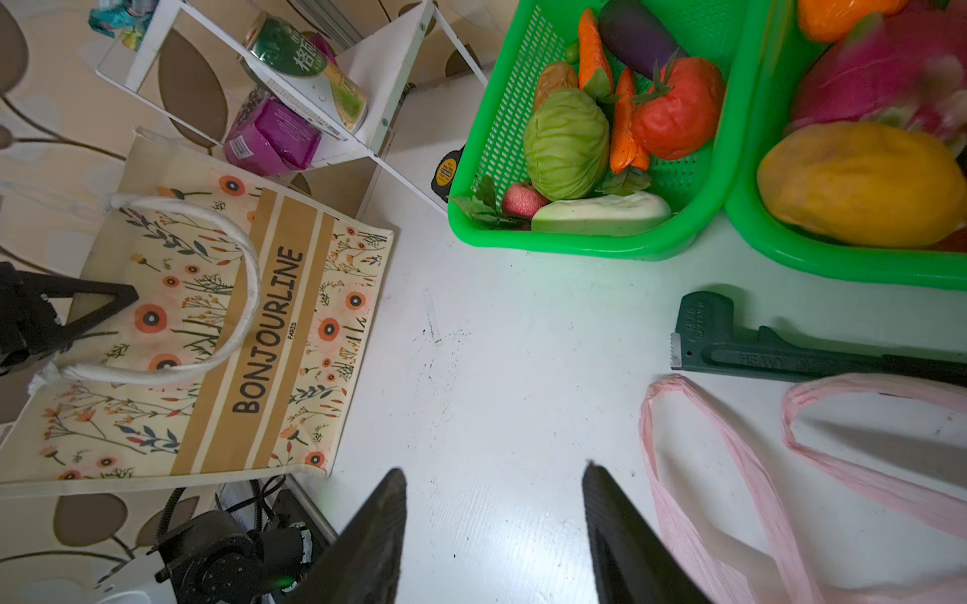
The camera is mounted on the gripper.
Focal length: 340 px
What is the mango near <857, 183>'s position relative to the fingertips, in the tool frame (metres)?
0.178 to the right, 0.058 up, 0.106 forward

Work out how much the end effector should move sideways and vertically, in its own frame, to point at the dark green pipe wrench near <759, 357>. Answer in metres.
0.193 to the right, 0.061 down

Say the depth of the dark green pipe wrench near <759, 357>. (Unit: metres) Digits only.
0.244

